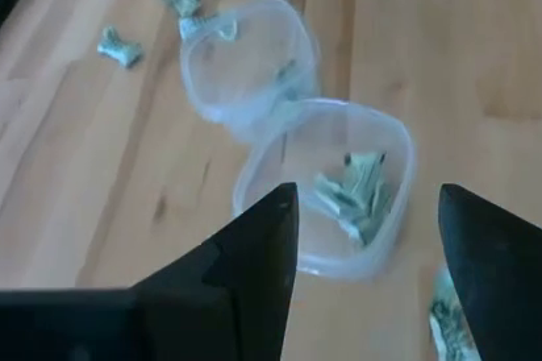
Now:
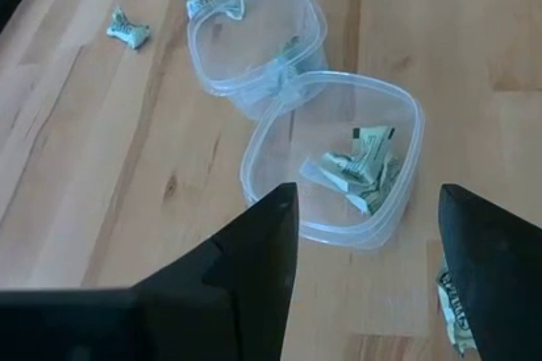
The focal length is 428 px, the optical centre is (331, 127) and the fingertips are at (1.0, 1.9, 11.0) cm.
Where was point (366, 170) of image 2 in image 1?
[358, 196]
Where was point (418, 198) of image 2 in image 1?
[410, 225]
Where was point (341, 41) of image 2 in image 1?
[333, 66]
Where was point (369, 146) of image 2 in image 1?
[360, 174]
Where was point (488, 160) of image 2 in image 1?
[480, 183]
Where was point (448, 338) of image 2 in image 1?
out of view
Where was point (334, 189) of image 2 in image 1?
[327, 213]
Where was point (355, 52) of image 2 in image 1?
[347, 77]
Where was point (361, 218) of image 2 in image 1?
[353, 248]
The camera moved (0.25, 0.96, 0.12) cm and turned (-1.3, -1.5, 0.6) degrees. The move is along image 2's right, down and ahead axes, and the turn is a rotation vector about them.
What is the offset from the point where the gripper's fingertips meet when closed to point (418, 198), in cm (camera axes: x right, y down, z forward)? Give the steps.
In image 1: (410, 225)
Lens distortion: small, but the point shifts too little to triangulate reliably
Depth ≈ 24.3 cm
Right of the camera = (x − centre x) × depth / focal length = (418 − 331) × 24.3 / 428 = 4.9 cm
Down from the camera = (y − centre y) × depth / focal length = (198 − 127) × 24.3 / 428 = 4.0 cm
From the fingertips = (right, down, depth) − fingertips = (4.9, 4.0, 24.3) − (1.0, 1.9, 11.0) = (3.9, 2.1, 13.3) cm
Between the fingers? no
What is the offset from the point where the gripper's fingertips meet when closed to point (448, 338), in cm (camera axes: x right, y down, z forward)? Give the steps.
In image 1: out of view, so can't triangulate
Depth ≈ 20.2 cm
Right of the camera = (x − centre x) × depth / focal length = (448 − 331) × 20.2 / 428 = 5.5 cm
Down from the camera = (y − centre y) × depth / focal length = (338 − 127) × 20.2 / 428 = 10.0 cm
From the fingertips = (right, down, depth) − fingertips = (5.5, 10.0, 20.2) − (1.0, 1.9, 11.0) = (4.5, 8.1, 9.2) cm
Between the fingers? no
